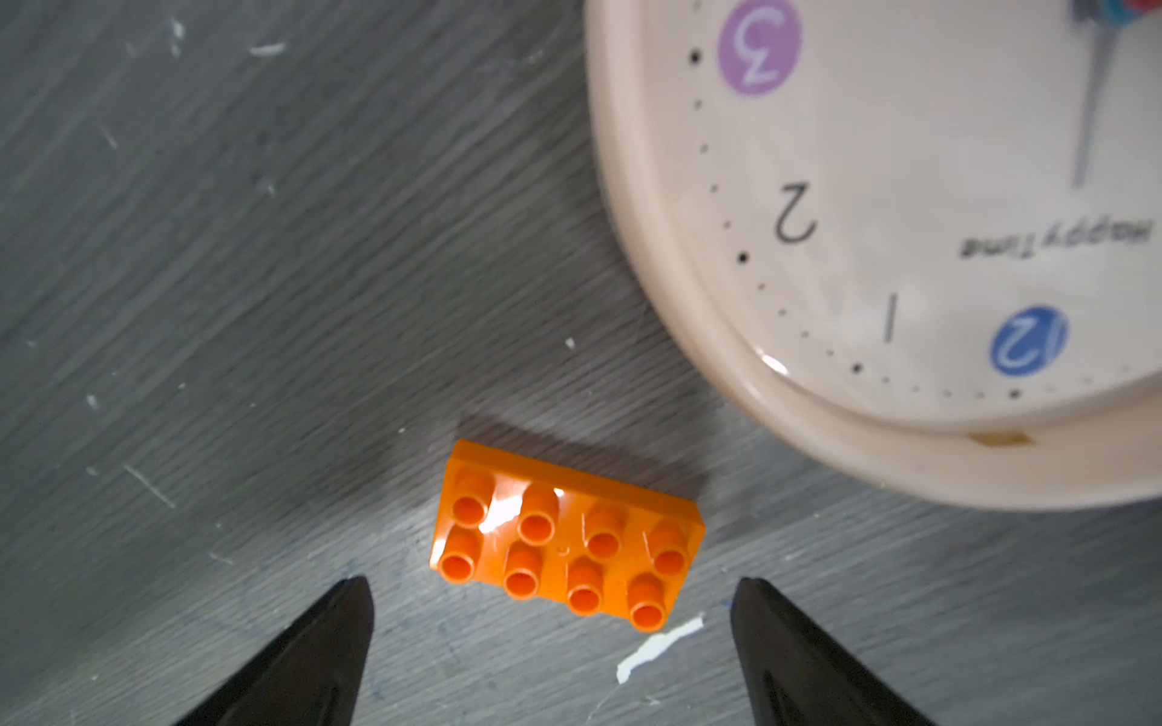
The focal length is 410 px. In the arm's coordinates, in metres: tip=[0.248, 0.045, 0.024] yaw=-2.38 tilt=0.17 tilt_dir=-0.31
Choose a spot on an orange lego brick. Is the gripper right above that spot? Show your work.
Orange lego brick: at (542, 530)
Going straight down, the gripper lands at: (569, 581)
Gap right in the picture: about -0.007 m
Gap up in the picture: about 0.013 m
Picture right, in the arm's axes = (cos(yaw), sin(yaw)) = (cos(-2.38), sin(-2.38)) = (-0.724, -0.690)
Picture up, in the arm's axes = (-sin(yaw), cos(yaw)) = (0.690, -0.724)
Move = gap right * picture right + gap up * picture up = -0.007 * (-0.724, -0.690) + 0.013 * (0.690, -0.724) = (0.014, -0.005) m
Target = tip + move = (0.248, 0.045) + (0.014, -0.005) = (0.262, 0.040) m
Length of the move = sqrt(0.014^2 + (-0.005)^2) = 0.015 m
Lined up (within 0.02 m)? 0.015 < 0.02, so yes
